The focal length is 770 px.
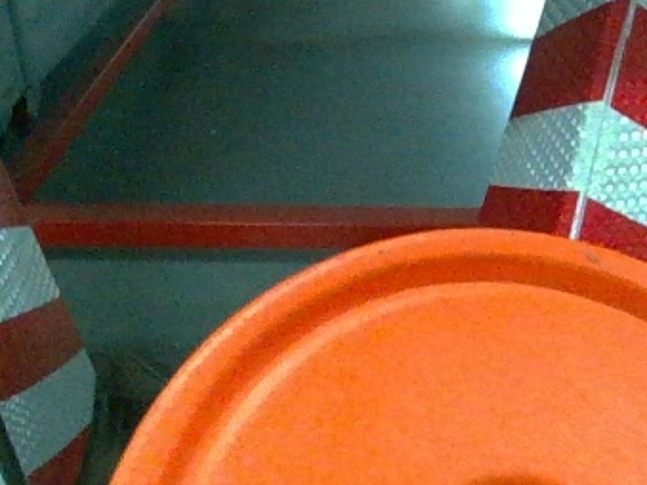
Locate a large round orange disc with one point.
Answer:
[516, 453]

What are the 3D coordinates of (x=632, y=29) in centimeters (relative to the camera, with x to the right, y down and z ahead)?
(19.0, -13.1, 46.3)

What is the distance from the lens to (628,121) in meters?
0.489

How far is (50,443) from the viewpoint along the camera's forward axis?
632 mm

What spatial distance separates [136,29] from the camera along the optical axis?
1.585 m

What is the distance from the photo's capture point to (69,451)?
66.7 cm

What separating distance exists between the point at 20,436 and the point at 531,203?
41.5 centimetres

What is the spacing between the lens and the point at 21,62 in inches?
53.88

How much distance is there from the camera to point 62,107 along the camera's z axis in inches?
48.21

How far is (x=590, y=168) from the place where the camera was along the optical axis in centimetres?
50.6

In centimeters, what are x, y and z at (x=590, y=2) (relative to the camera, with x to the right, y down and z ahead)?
(17.2, -15.5, 48.5)

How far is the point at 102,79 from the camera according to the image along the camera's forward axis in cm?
134.4
